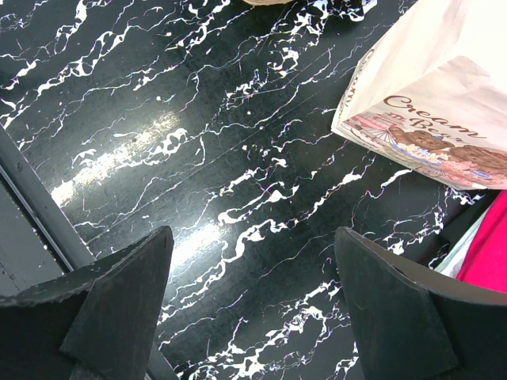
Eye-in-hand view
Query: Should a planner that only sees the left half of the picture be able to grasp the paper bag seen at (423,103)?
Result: No.
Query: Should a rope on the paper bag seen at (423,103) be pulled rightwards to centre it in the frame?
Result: No.
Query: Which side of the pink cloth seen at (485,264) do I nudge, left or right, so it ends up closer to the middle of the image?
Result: Right.
